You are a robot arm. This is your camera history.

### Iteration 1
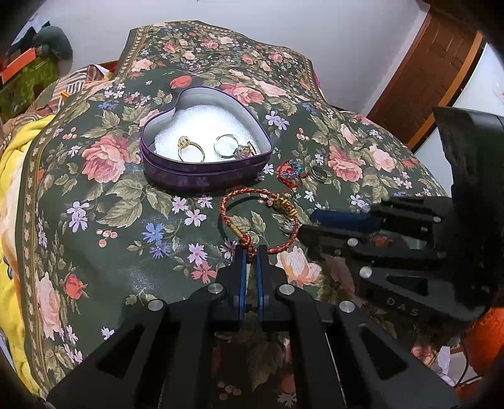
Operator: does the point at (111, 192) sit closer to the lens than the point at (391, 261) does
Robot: no
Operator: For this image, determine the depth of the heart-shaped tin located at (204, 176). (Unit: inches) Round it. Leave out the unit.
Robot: 5
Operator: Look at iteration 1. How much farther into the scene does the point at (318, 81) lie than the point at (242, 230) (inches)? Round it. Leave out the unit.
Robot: 23
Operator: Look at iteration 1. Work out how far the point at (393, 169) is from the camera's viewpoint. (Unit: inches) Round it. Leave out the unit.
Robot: 8

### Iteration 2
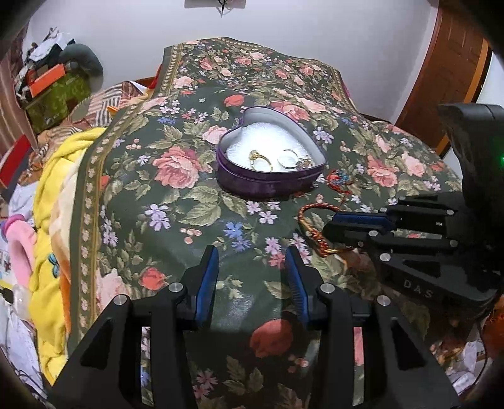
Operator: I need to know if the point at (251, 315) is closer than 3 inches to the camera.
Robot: no
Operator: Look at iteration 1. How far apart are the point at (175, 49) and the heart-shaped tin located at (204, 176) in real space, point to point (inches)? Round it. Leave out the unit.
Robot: 22
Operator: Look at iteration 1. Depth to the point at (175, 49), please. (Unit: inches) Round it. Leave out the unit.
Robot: 16
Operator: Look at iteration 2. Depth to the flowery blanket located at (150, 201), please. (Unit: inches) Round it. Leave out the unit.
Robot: 6
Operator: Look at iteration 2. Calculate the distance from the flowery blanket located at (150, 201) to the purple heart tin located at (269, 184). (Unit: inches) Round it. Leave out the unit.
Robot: 4
